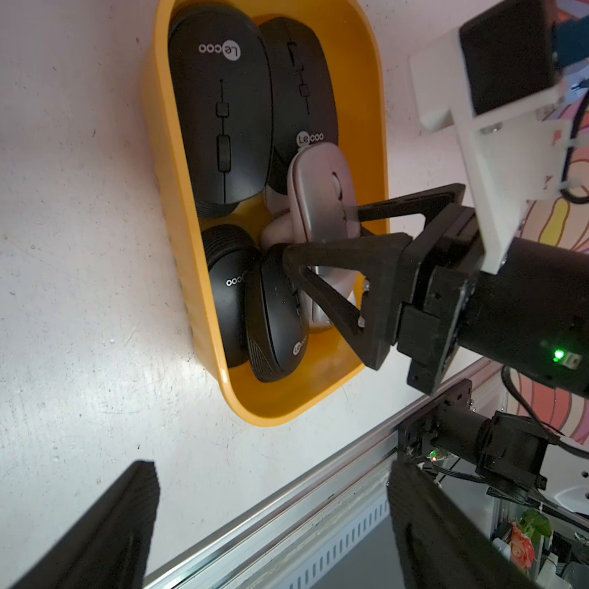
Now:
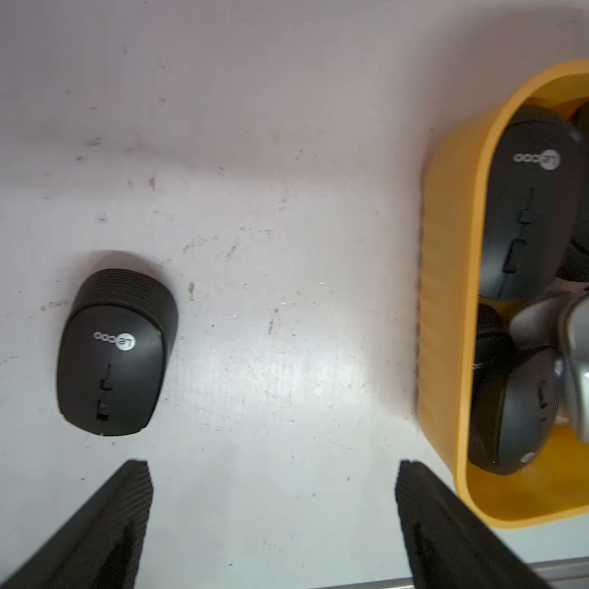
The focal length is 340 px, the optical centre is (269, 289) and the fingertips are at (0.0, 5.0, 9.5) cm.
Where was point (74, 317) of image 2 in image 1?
out of view
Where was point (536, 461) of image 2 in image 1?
[306, 349]
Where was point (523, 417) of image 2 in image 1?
[283, 308]
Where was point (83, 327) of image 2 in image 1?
out of view
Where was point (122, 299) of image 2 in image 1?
out of view
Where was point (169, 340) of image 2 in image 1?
out of view
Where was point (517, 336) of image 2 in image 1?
[269, 248]
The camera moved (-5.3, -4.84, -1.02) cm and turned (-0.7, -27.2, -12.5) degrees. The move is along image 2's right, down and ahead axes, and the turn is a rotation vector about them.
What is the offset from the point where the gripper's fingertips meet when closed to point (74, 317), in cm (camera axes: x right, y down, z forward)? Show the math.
In image 1: out of view, so can't triangulate
Estimated depth ~ 17.9 cm
Right of the camera = (x - centre x) * depth / focal length = (74 - 269) * 17.9 / 340 = -10.3 cm
Down from the camera = (y - centre y) * depth / focal length = (317 - 289) * 17.9 / 340 = 1.5 cm
Offset = (right, down, depth) - fingertips = (-10.3, 1.5, 17.9) - (0.0, 5.0, 9.5) = (-10.3, -3.5, 8.4) cm
If I closed now, would that point be between the fingertips? no
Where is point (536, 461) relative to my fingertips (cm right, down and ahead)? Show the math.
In image 1: (306, 349)
Lens distortion: small, but non-square pixels can throw off triangulation
Estimated depth ~ 25.0 cm
Right of the camera ~ 19.7 cm
Down from the camera ~ 11.9 cm
Offset = (right, down, depth) - fingertips = (19.7, 11.9, 25.0) - (0.0, 5.0, 9.5) = (19.7, 6.9, 15.5) cm
If I closed now, would that point be between the fingertips? no
